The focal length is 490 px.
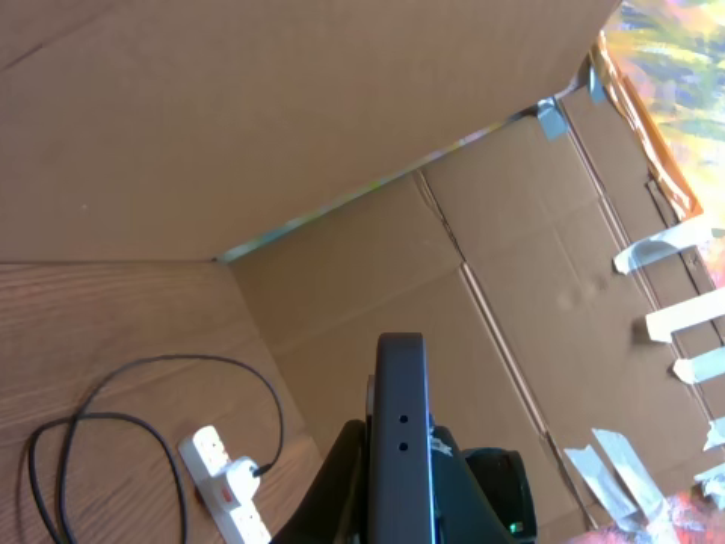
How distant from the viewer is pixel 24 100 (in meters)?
0.313

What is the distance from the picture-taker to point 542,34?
56.9cm

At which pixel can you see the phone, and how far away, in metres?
(401, 431), 0.080 metres

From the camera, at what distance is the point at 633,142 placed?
0.908m

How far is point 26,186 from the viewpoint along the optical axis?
40.8 centimetres

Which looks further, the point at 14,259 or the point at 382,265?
the point at 382,265

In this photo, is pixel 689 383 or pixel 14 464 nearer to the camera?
pixel 14 464

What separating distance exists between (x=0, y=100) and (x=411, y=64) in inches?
13.45

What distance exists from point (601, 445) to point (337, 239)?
66.4 cm

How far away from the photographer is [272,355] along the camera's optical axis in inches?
40.71

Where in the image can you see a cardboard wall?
(373, 180)

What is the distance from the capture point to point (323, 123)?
544mm

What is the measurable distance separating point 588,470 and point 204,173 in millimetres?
879

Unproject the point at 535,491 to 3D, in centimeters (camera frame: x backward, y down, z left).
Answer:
(-94.7, 43.8, -34.5)

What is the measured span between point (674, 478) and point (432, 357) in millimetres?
526

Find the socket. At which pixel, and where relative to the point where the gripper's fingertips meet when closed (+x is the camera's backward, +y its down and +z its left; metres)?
[228,484], offset (-0.520, 0.226, 0.170)

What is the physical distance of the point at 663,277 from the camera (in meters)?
0.900

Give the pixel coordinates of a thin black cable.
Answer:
(76,419)

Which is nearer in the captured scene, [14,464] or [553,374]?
[14,464]

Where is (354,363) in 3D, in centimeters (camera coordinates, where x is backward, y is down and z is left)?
(-100.8, 18.6, 1.5)

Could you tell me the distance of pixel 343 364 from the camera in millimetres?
1012
